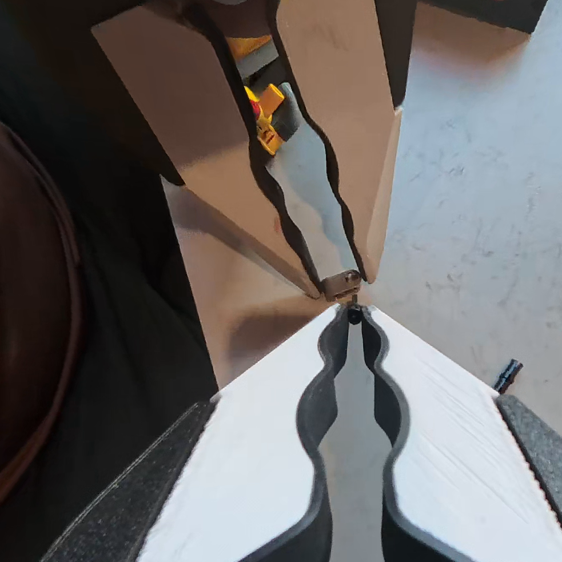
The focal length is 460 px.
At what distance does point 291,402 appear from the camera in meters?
0.093

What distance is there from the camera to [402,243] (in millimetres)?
189

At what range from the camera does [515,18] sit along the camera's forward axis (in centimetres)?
21.4

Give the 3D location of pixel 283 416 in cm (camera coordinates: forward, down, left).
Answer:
(8.9, 2.7, -0.1)

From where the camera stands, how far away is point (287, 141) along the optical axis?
21.3cm

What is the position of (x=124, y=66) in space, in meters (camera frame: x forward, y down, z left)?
(0.132, -0.050, 0.035)

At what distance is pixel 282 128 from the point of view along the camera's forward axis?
0.670ft

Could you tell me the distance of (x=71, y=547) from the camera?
0.068 metres

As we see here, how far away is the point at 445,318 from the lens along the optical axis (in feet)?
0.576

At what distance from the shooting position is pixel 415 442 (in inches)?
3.08

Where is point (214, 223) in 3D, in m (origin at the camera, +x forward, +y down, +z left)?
(0.204, -0.021, 0.024)

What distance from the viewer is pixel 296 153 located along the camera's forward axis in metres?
0.211
